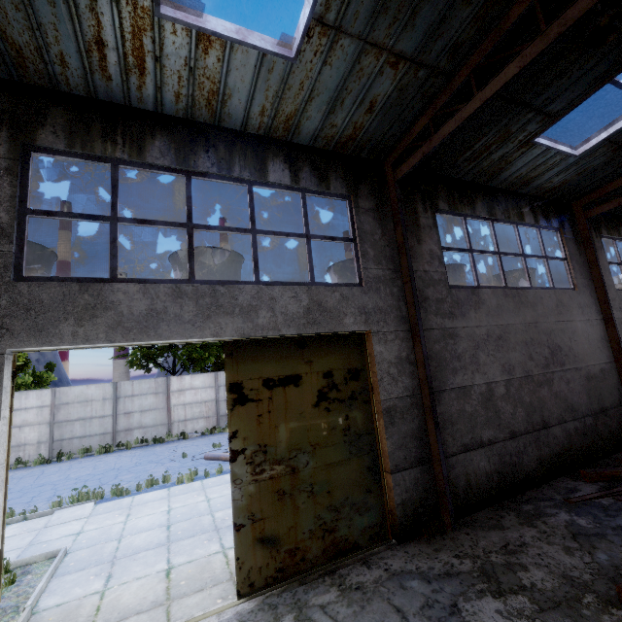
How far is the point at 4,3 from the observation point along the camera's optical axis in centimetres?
380

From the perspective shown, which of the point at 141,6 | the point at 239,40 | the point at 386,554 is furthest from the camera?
the point at 386,554

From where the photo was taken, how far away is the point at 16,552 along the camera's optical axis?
6980mm

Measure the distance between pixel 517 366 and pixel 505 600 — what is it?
518 cm

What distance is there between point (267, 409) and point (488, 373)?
17.6 feet

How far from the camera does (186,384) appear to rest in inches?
791

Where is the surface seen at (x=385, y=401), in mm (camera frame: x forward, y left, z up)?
(6078, -1453, -1776)

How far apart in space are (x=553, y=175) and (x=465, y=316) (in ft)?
17.8

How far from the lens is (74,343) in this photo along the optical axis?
168 inches

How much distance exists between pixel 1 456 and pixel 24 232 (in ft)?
9.60

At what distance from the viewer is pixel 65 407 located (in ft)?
56.8

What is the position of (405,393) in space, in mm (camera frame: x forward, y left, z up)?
(6316, -1925, -1668)

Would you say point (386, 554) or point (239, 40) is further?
point (386, 554)

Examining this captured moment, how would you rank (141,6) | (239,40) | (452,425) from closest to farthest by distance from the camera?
(141,6)
(239,40)
(452,425)

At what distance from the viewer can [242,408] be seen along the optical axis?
5.18m

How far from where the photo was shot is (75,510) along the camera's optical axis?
8.91 meters

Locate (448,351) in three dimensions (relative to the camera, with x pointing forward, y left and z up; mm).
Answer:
(7023, -3106, -911)

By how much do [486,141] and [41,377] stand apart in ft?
83.7

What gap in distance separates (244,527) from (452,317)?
5.94m

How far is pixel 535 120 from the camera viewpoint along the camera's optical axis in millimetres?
6848

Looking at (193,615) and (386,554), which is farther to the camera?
(386,554)

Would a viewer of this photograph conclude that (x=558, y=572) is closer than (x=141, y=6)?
No

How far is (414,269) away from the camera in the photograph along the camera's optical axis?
23.4 ft
